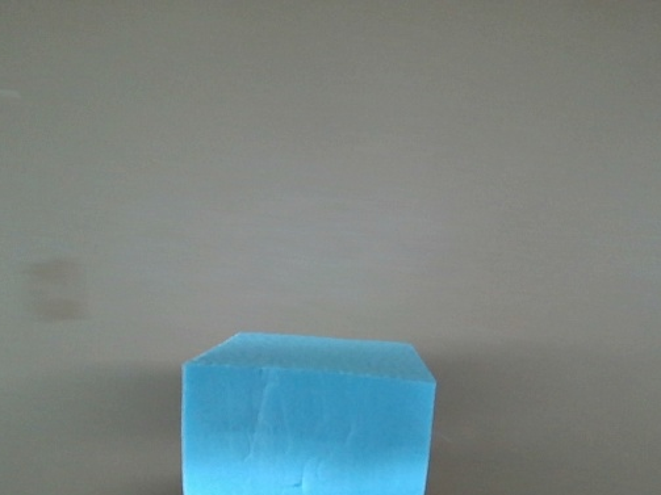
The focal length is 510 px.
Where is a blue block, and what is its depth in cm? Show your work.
Position in the image: (305, 430)
Edge pixels: (183, 466), (424, 482)
Apparent span = sqrt((424 - 183)^2 + (482 - 466)^2) = 242 px
Physical span: about 5.7 cm
Distance = focal length * physical span / apparent span = 510 * 5.7 / 242 = 12.0 cm
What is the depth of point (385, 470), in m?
0.120
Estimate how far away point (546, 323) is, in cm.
24.3
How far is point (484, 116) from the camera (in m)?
0.239
